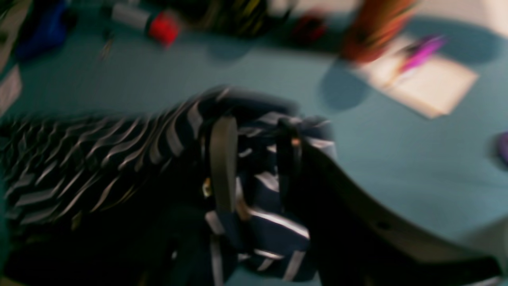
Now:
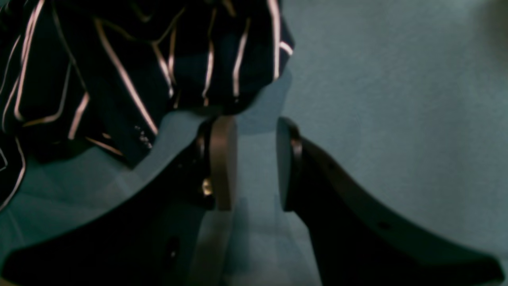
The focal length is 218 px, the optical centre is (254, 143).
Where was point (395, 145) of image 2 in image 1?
out of view
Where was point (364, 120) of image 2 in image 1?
out of view
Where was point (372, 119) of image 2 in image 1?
out of view
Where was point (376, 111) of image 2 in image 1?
out of view
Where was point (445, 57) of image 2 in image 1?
hidden
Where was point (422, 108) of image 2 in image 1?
out of view
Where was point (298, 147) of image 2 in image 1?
on the gripper
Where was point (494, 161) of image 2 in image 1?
out of view
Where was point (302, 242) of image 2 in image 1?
out of view
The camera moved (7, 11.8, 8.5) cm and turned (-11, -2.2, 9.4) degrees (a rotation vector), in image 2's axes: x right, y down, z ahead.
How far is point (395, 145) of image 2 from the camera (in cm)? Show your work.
Same point in image 1: out of view, so can't triangulate
Estimated depth ~ 15.4 cm
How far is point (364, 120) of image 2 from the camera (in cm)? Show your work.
Same point in image 1: out of view, so can't triangulate
Estimated depth ~ 16.0 cm
